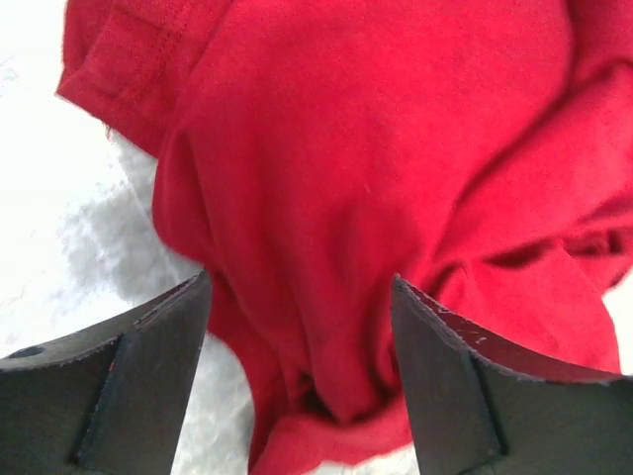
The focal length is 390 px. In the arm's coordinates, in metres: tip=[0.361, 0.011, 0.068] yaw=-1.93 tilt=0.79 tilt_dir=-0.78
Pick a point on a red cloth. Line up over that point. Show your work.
Red cloth: pixel (376, 148)
Spot straight below the gripper: (288, 276)
Offset right in the picture ≈ 0.036 m
Offset up in the picture ≈ 0.053 m
Picture right, in the arm's axes = (cos(yaw), sin(yaw)) = (cos(-1.93), sin(-1.93)) = (-0.352, -0.936)
Picture up, in the arm's axes = (-sin(yaw), cos(yaw)) = (0.936, -0.352)
Move = offset right × picture right + offset up × picture up = 0.036 × (-0.352, -0.936) + 0.053 × (0.936, -0.352) = (0.037, -0.052) m
Goal = tip + move = (0.361, 0.011) + (0.037, -0.052) = (0.398, -0.041) m
Distance to move = √(0.037² + (-0.052)²) = 0.064 m
Lined up already (within 0.02 m)? 0.064 ≥ 0.02, so no
